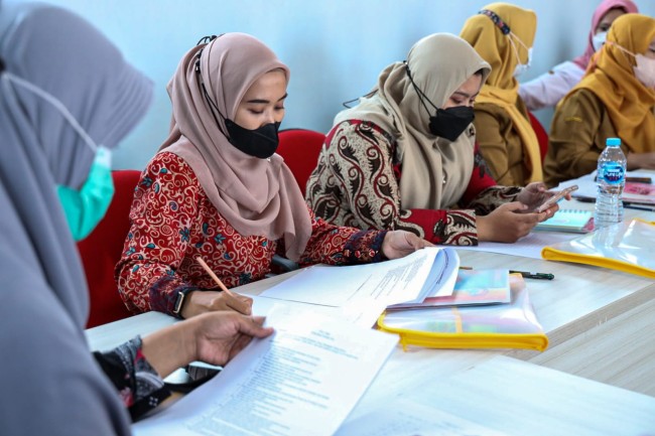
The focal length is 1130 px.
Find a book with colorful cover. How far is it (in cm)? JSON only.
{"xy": [469, 291], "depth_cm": 183.0}
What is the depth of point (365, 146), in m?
2.363
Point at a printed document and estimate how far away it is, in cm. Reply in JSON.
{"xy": [373, 281], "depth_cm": 193.3}
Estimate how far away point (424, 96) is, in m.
2.525
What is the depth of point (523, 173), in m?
3.336
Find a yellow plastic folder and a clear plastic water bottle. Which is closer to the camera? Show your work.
Yellow plastic folder: at (471, 325), depth ~ 169.5 cm
Clear plastic water bottle: at (610, 184), depth ~ 248.3 cm
Compare the depths: 169.5 < 248.3
Closer to the camera: yellow plastic folder
